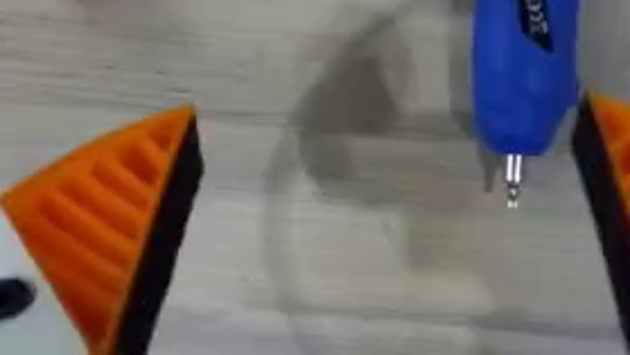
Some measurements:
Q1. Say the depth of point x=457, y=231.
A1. Looking through the camera, point x=457, y=231 is about 0.405 m away.

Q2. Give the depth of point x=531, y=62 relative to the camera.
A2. Looking through the camera, point x=531, y=62 is about 0.346 m away.

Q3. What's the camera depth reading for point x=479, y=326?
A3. The photo places point x=479, y=326 at a depth of 0.411 m.

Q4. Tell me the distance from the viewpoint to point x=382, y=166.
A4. Point x=382, y=166 has a depth from the camera of 0.404 m.

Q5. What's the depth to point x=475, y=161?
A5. Seen from the camera, point x=475, y=161 lies at a depth of 0.399 m.

